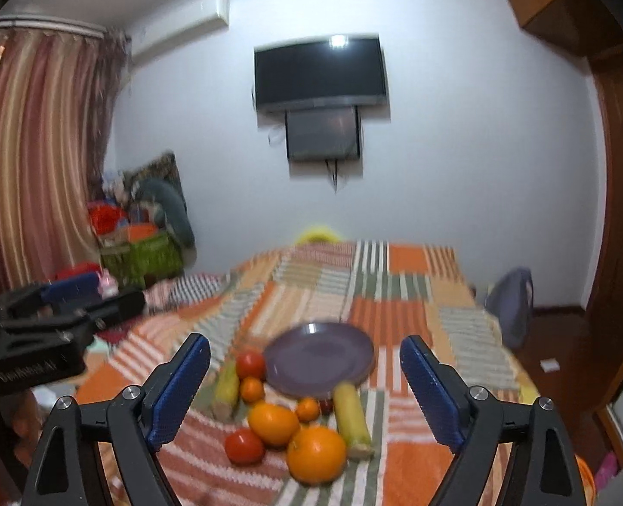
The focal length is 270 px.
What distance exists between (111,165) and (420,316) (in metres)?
2.41

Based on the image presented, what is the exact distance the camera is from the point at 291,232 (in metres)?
1.59

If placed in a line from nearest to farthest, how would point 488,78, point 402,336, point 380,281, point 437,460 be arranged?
point 437,460 → point 402,336 → point 380,281 → point 488,78

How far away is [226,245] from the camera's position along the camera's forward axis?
5.580 ft

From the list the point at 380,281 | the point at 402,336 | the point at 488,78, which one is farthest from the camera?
the point at 488,78

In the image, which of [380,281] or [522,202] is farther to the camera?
[522,202]

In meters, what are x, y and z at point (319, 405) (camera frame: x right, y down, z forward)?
(0.012, 0.199, 0.307)

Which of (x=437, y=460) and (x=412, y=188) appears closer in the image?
(x=437, y=460)

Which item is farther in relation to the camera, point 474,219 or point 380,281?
point 474,219

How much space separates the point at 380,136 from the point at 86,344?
1.50 meters

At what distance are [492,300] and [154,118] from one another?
2.55 m

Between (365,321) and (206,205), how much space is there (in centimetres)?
144.3

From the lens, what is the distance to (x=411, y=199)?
139.2cm

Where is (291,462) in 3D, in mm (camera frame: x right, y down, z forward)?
(-19, 210, 206)

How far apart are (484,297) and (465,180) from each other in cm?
74.5

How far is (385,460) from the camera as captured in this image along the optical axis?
0.22 m

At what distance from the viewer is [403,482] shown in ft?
0.62

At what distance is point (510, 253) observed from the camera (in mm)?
1327

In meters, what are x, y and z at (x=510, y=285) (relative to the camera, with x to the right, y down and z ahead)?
(1.121, 0.161, 1.178)

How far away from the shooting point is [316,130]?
1.31 meters

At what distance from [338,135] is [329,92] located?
0.25m

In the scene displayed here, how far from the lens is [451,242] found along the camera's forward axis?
55.21 inches

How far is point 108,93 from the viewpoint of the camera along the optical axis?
1.37 m
